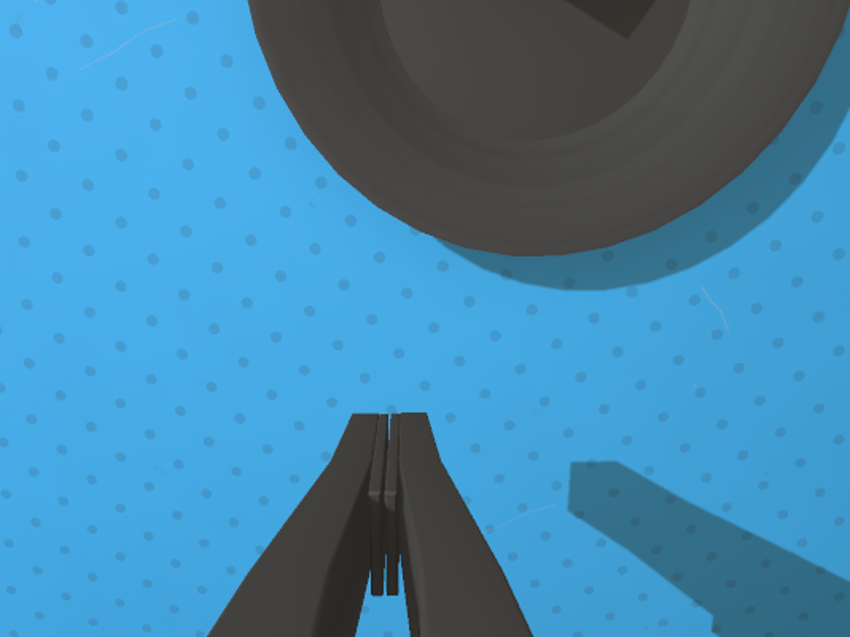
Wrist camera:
Is it a move to the right to line the TCP up with the plate seen at (x=549, y=72)? Yes or no? Answer: yes
Point (x=669, y=410) — left of the gripper or not? Yes or no? Answer: no
Check whether the end effector's approach axis comes within 5 centimetres of point (x=172, y=287). Yes or no? Answer: no
Tell me which way, left or right, the TCP should go for point (x=548, y=261). Answer: right
